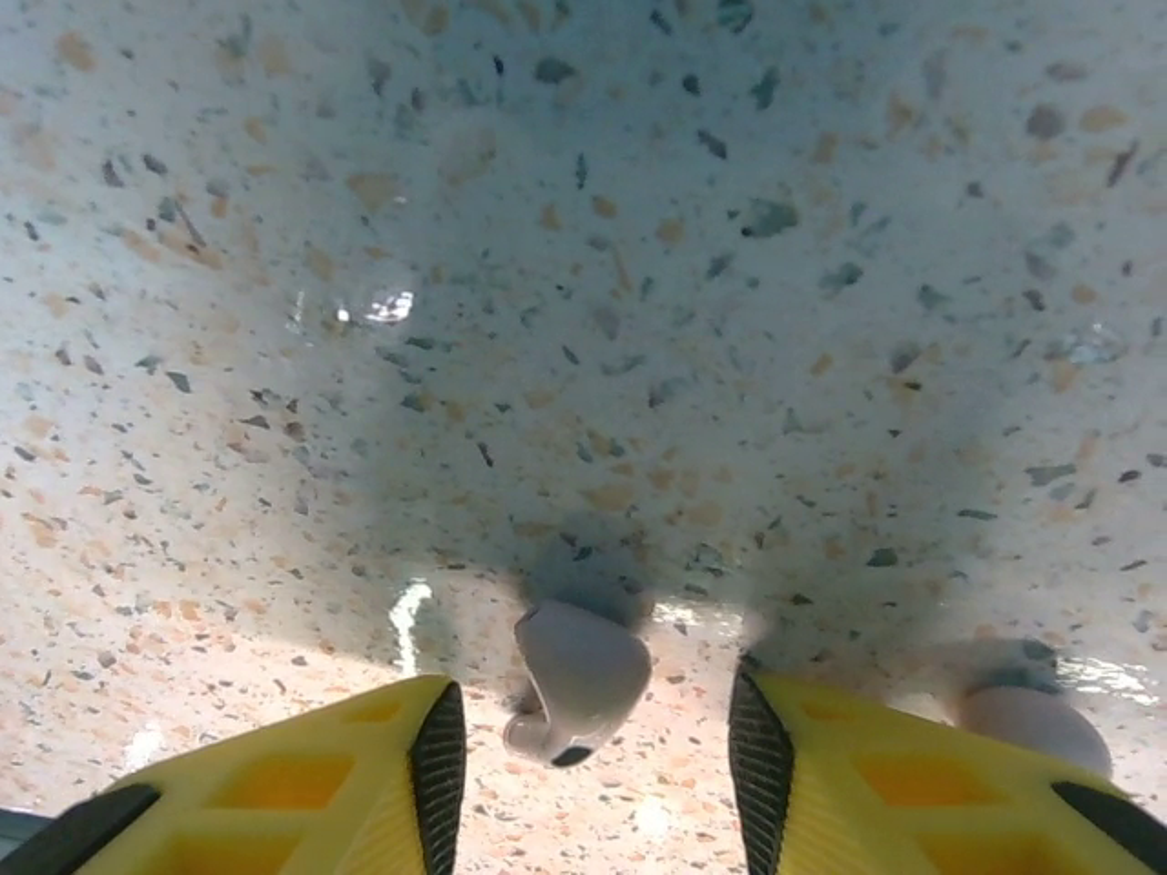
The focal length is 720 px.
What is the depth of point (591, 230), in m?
0.061
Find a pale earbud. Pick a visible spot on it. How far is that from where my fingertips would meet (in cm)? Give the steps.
Where the fingertips would meet: pixel (596, 709), depth ≈ 9.3 cm
Pale earbud: pixel (580, 675), depth ≈ 7.9 cm
Ahead = object depth - fingertip depth = 7.9 - 9.3 = -1.4 cm
Right of the fingertips ≈ -0.2 cm
Down from the fingertips ≈ -0.9 cm
Straight-line distance = √(ahead² + right² + down²) = √((-1.4)² + (-0.2)² + (-0.9)²) = 1.7 cm
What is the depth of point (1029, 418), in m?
0.065
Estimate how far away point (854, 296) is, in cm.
6.1
